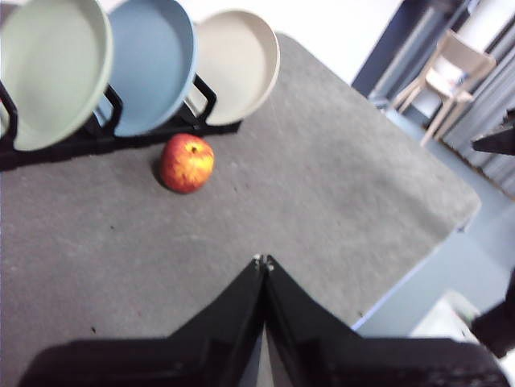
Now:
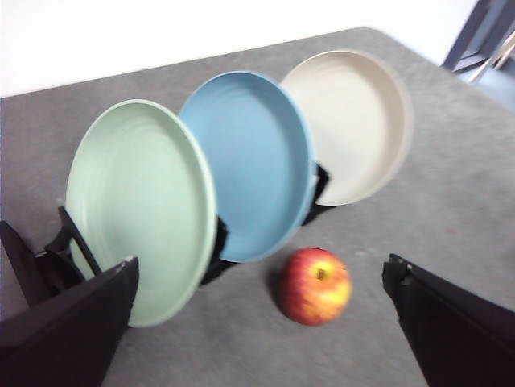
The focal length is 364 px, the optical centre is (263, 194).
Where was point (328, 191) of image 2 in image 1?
[215, 111]
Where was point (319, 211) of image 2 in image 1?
[208, 132]
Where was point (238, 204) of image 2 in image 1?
[136, 96]
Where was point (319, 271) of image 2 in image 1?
[193, 148]
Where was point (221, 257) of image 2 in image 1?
[115, 132]
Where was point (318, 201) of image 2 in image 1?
[207, 120]
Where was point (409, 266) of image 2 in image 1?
on the gripper
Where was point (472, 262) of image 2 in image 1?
[318, 187]
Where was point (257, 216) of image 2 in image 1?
[149, 103]
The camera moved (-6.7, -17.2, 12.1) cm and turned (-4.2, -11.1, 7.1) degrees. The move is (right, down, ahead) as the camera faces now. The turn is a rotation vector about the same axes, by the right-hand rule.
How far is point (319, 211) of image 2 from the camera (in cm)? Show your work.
In image 1: (208, 132)
Lens distortion: small
Without the rotation = (208, 132) rotated by (4.2, 11.1, -7.1) degrees = (270, 108)
Parallax in y = 108 − 211 = -103 px
Pixels from centre = 108 − 194 = -86 px
Depth = (focal length × move down − pixels from centre × move ahead) ÷ parallax = (364 × (-17.2) − (-86) × 12.1) ÷ (-103) = (-6260.8 − (-1040.6)) ÷ (-103) = -5220.2 ÷ (-103) = 50.7 cm
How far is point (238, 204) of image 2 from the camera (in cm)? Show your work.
In image 1: (136, 96)
Lens distortion: small
Without the rotation = (136, 96) rotated by (4.2, 11.1, -7.1) degrees = (197, 84)
Parallax in y = 84 − 204 = -120 px
Pixels from centre = 84 − 194 = -110 px
Depth = (focal length × move down − pixels from centre × move ahead) ÷ parallax = (364 × (-17.2) − (-110) × 12.1) ÷ (-120) = (-6260.8 − (-1331)) ÷ (-120) = -4929.8 ÷ (-120) = 41.1 cm
